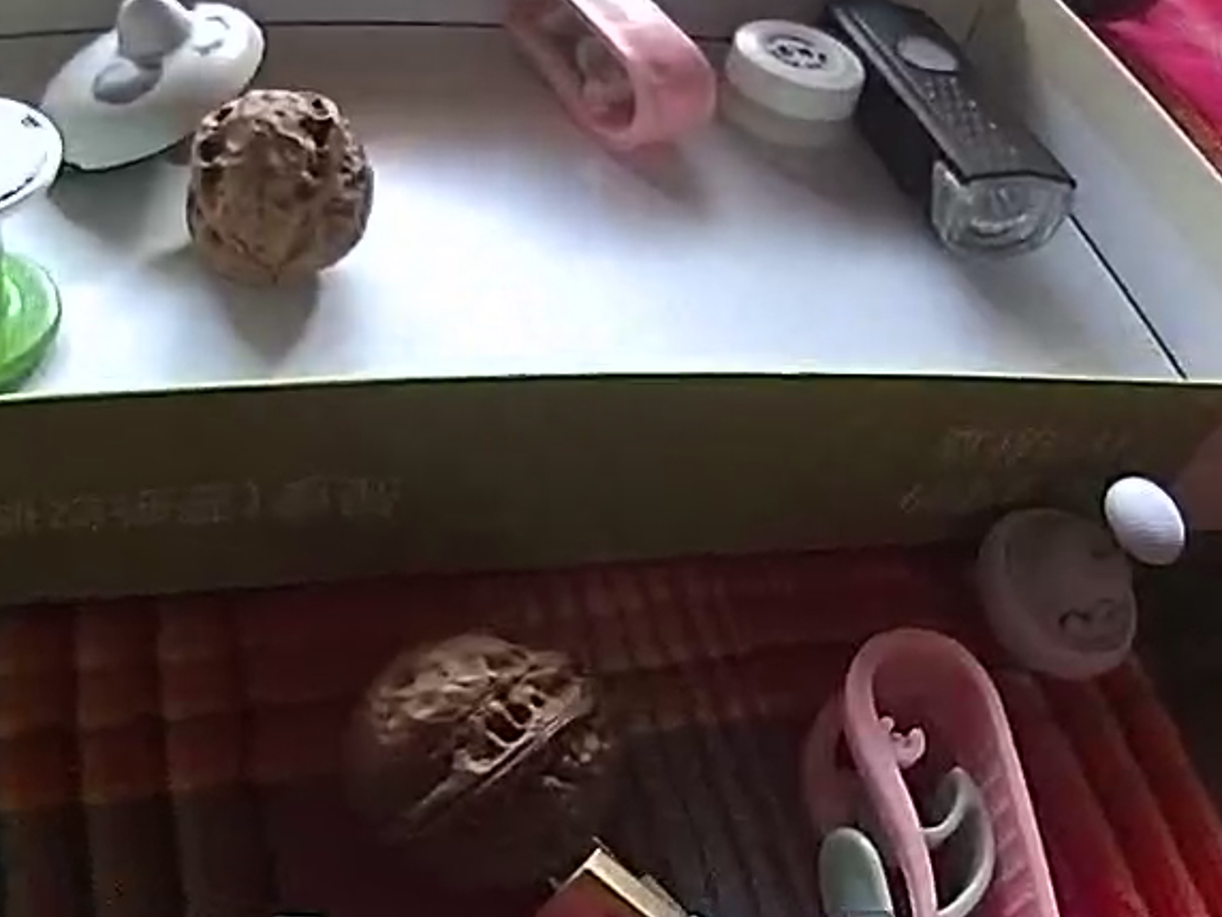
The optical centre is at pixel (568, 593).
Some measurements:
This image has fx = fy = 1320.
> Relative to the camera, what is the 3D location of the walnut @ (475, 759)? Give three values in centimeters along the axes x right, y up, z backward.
(-1.0, -1.4, -13.1)
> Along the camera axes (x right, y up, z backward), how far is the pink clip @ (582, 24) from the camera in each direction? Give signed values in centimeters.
(0.1, 11.2, -23.3)
